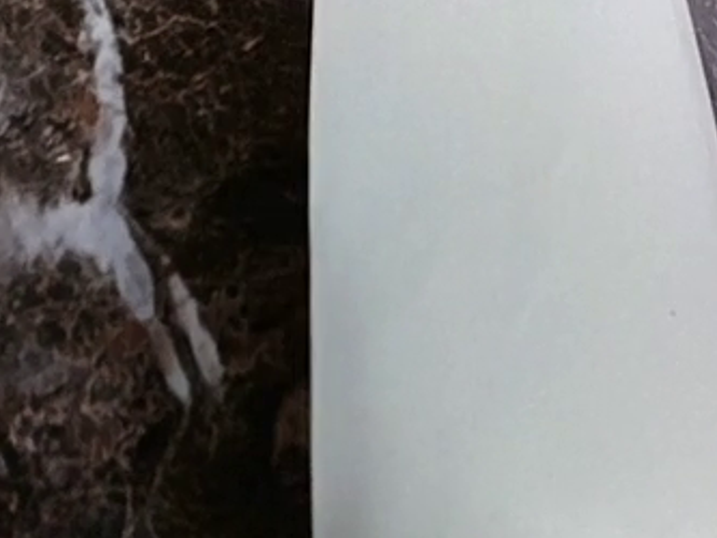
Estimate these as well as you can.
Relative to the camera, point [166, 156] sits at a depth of 92 mm.
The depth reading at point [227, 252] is 98 mm.
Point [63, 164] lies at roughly 81 mm from the camera.
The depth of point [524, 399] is 131 mm.
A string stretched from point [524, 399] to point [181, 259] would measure 70 mm.
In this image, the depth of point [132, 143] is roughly 88 mm.
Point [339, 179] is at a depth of 114 mm.
